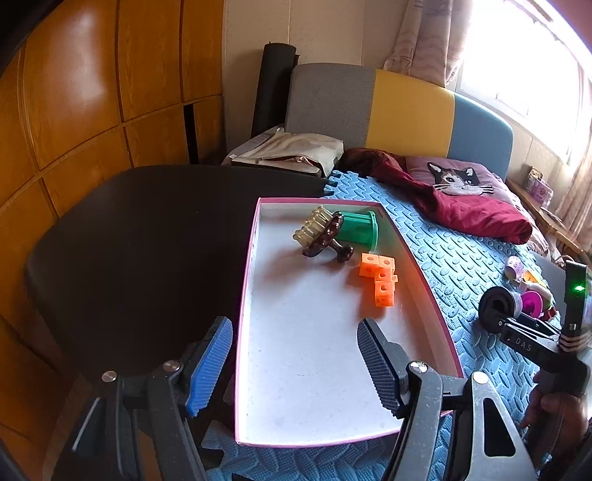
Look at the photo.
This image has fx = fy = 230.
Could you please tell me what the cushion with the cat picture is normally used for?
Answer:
Resting or decorating a bed
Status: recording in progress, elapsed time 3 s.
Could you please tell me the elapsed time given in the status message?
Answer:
3 s
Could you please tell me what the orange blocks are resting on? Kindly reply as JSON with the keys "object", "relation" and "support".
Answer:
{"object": "orange blocks", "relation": "on", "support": "white tray with a pink rim"}
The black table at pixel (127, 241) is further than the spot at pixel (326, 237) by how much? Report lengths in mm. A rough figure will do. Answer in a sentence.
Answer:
Compared with the spot at pixel (326, 237), the black table at pixel (127, 241) is farther from the lens by 78mm.
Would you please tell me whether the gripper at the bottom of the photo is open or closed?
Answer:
The gripper is open.
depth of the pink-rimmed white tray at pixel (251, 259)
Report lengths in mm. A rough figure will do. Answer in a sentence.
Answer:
Measured from the camera, the pink-rimmed white tray at pixel (251, 259) is 244mm away.
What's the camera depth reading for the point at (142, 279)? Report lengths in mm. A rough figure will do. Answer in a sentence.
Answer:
The point at (142, 279) is at a depth of 253mm.
